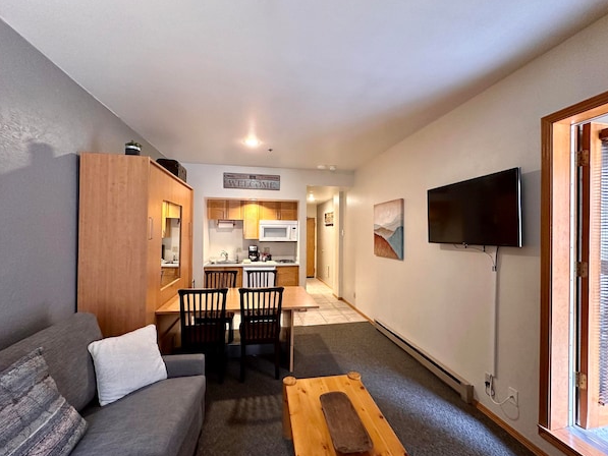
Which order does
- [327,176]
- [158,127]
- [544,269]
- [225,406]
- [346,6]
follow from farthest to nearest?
[327,176]
[158,127]
[225,406]
[544,269]
[346,6]

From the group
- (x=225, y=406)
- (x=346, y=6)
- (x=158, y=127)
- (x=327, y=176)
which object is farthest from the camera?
(x=327, y=176)

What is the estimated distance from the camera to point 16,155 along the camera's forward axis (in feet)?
5.22

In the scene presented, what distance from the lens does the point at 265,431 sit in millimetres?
1969

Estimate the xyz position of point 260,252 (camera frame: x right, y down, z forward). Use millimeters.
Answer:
(-968, 561, 5870)

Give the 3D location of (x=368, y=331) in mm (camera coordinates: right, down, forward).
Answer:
(985, 1582, 3995)

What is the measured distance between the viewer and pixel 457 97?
2.33m

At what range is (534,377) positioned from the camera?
178 centimetres

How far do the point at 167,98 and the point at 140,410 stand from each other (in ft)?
7.80

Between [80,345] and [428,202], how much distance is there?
312 centimetres

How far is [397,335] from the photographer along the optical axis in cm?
347

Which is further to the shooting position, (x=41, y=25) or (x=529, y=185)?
(x=529, y=185)

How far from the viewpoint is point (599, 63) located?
1481 mm

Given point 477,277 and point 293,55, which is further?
point 477,277

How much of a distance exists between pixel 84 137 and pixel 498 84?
3.41 metres

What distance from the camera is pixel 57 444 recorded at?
3.71 ft

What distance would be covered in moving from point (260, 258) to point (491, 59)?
15.8ft

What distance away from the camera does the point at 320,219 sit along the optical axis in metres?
8.35

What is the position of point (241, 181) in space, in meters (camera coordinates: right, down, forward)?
(-1.11, -0.83, 4.78)

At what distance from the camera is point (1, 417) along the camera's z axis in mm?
1001

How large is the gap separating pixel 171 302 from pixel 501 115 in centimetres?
341

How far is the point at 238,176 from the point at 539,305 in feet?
14.2
